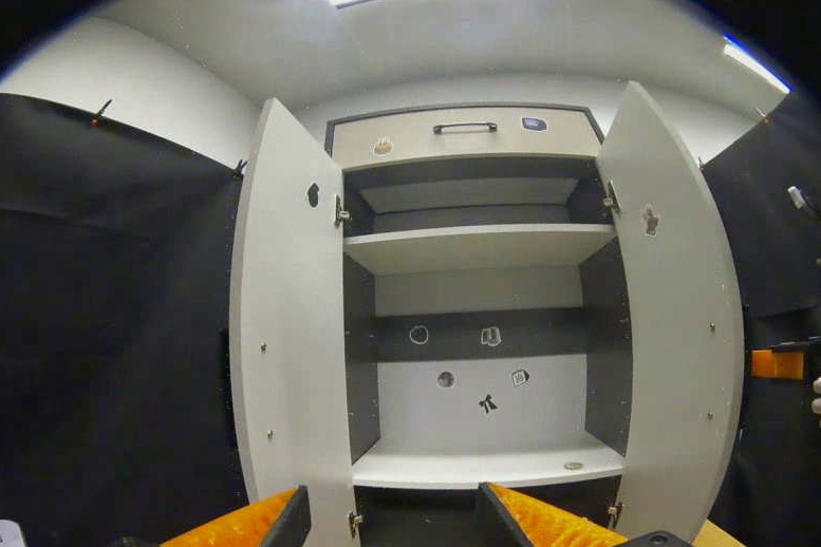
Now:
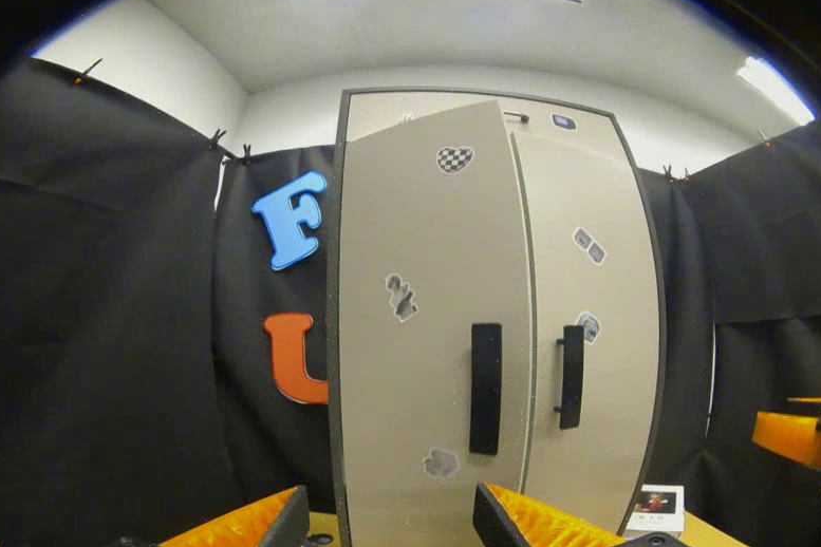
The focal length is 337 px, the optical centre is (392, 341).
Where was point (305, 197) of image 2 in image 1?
hidden
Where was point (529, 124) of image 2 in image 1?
[498, 131]
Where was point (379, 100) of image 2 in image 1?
[359, 128]
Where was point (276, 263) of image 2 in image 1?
hidden
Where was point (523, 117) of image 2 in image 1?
[491, 125]
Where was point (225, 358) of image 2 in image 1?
hidden
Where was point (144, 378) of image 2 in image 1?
[182, 386]
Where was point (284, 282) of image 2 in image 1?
hidden
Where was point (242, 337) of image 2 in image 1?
hidden
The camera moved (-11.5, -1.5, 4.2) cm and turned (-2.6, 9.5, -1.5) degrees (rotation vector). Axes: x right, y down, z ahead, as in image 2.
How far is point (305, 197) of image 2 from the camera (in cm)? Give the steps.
In image 1: hidden, so can't triangulate
Depth by eye ~ 105.3 cm
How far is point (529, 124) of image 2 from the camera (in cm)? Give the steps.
In image 1: (498, 131)
Lens distortion: too large to triangulate
Depth by eye ~ 43.1 cm
